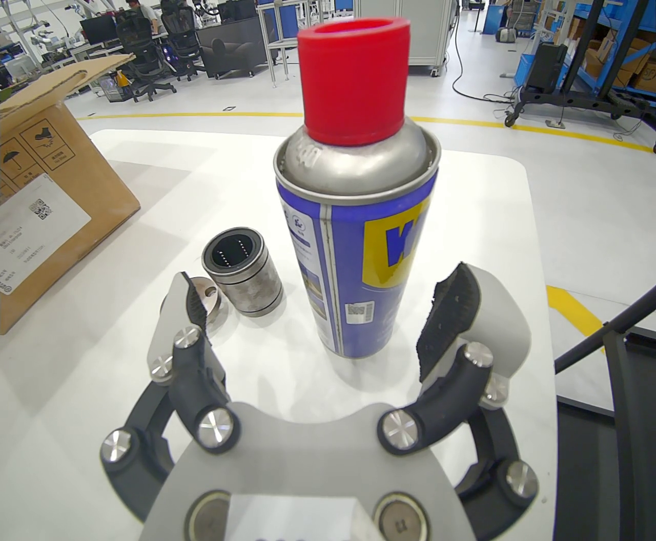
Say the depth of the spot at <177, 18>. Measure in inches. 134.5
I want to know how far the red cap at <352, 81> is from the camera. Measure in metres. 0.065
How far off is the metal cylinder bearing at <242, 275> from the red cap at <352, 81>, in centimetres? 14.7
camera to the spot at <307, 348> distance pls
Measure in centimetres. 20.7
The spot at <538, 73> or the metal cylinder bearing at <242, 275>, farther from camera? spot at <538, 73>
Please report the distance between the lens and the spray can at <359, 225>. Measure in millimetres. 82
